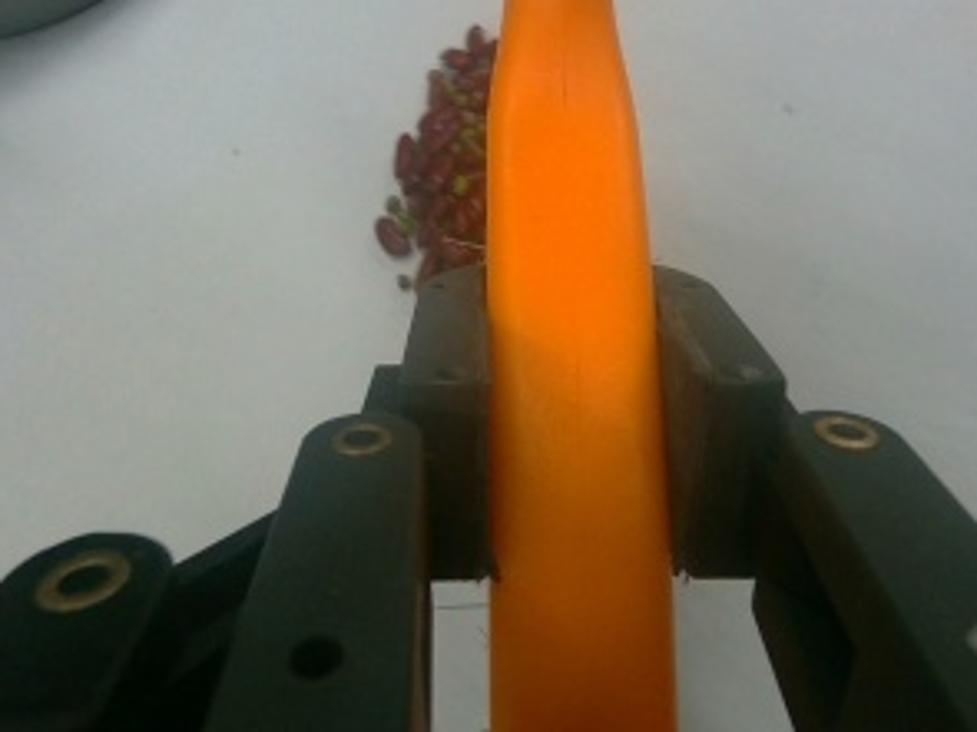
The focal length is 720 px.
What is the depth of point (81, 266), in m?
0.25
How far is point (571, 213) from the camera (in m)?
0.08
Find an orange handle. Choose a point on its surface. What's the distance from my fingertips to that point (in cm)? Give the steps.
Where the fingertips would meet: pixel (565, 389), depth ≈ 11.2 cm
Orange handle: pixel (581, 524), depth ≈ 8.3 cm
Ahead = object depth - fingertip depth = 8.3 - 11.2 = -2.9 cm
Right of the fingertips ≈ 0.0 cm
Down from the fingertips ≈ 1.3 cm
Total distance = sqrt(ahead^2 + right^2 + down^2) = sqrt((-2.9)^2 + 0.0^2 + 1.3^2) = 3.2 cm
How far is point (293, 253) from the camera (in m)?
0.23
